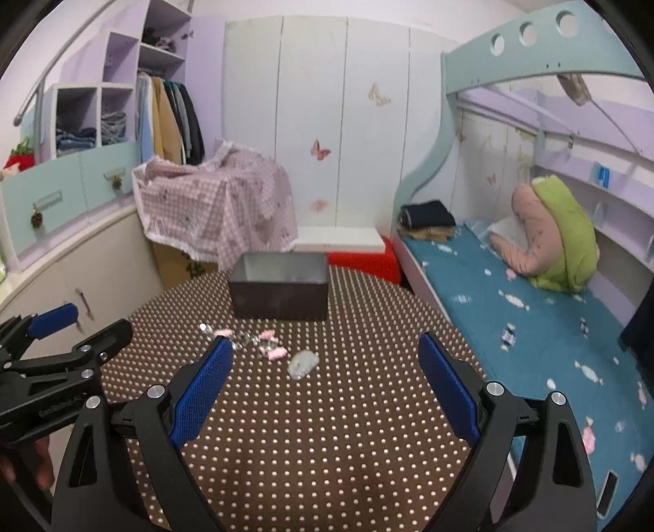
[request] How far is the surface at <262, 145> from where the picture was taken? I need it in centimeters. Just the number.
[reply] 141.2
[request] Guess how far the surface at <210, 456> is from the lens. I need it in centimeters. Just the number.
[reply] 18.0
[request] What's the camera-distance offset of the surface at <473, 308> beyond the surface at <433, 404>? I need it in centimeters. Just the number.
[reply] 60.7
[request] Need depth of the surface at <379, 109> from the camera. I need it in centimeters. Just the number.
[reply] 129.0
